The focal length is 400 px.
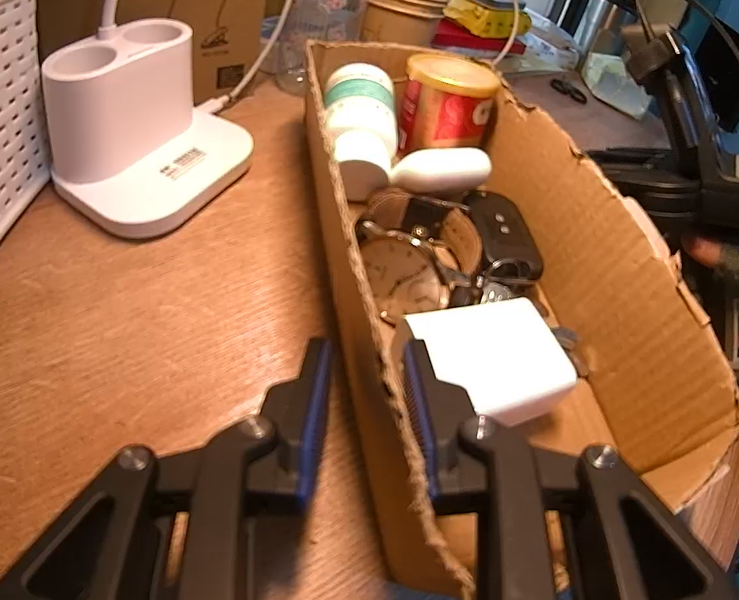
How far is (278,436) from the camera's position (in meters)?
0.080

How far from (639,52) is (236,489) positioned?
0.226 metres

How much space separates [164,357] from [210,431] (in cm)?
3.4

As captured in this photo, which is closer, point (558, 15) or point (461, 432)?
point (461, 432)

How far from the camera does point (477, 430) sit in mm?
80

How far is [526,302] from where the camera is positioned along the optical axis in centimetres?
15.2

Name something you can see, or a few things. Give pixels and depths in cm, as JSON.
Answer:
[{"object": "charger", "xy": [491, 352], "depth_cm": 13.2}, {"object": "watch", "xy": [408, 276], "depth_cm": 15.2}, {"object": "can", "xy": [448, 107], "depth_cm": 20.0}, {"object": "box", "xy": [614, 262], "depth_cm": 15.6}]

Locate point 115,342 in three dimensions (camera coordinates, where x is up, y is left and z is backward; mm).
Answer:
(-20, 99, -135)

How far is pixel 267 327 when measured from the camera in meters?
0.158

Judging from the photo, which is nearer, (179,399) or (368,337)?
(368,337)

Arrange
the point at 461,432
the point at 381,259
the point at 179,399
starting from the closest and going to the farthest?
1. the point at 461,432
2. the point at 179,399
3. the point at 381,259

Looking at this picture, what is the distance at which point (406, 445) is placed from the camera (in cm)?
8.2

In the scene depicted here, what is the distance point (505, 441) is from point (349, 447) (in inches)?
2.91

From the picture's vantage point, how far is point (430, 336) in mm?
133

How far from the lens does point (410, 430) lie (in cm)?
8.4

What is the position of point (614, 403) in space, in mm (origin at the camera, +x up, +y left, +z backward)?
(-50, -110, -154)

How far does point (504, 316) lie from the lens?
0.473 ft

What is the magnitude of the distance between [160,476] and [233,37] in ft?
0.876
